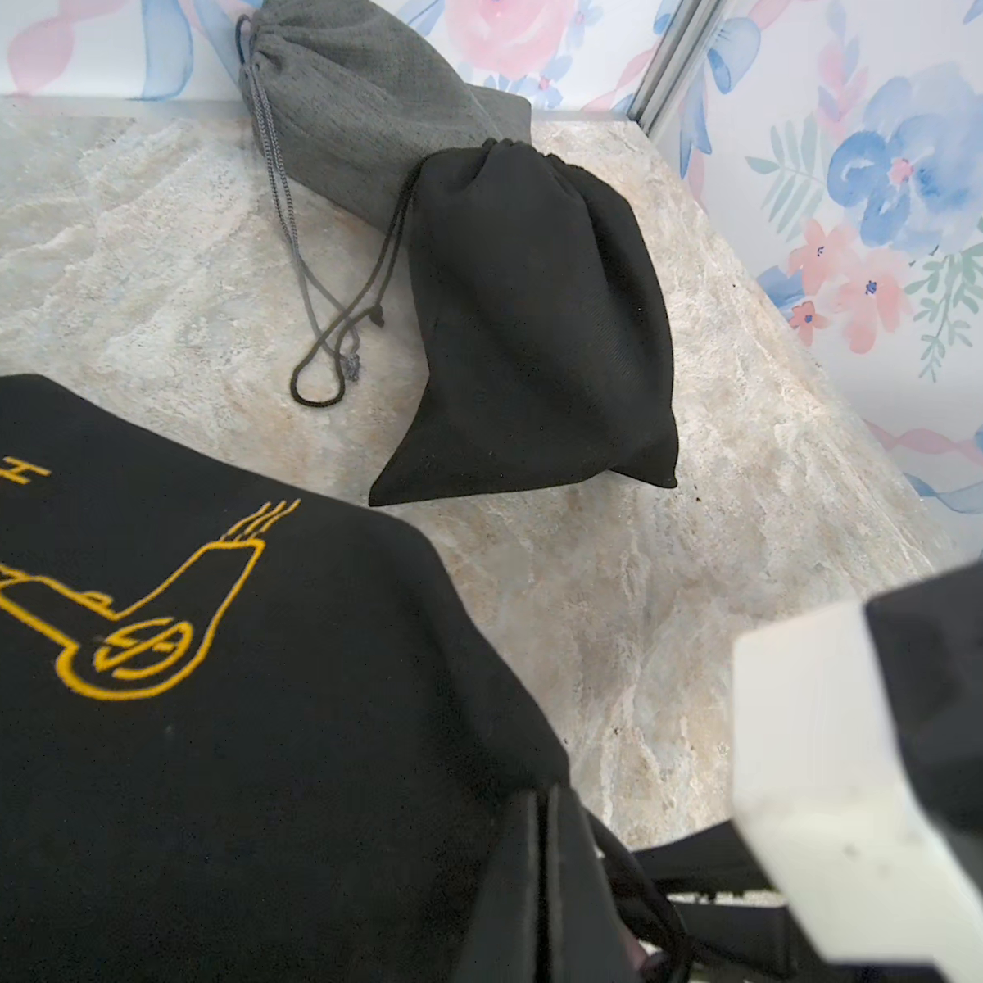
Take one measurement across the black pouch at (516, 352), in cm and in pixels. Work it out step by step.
True size ~ 17.5 cm
Edges: (504, 141), (524, 489)
Size in pixels = sqrt((524 - 504)**2 + (489 - 141)**2) = 349 px
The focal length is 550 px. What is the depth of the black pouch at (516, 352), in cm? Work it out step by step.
Depth = focal length * true size / size in pixels = 550 * 17.5 / 349 = 27.6 cm
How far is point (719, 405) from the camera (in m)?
0.484
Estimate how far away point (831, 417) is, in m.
0.547
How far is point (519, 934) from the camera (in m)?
0.064
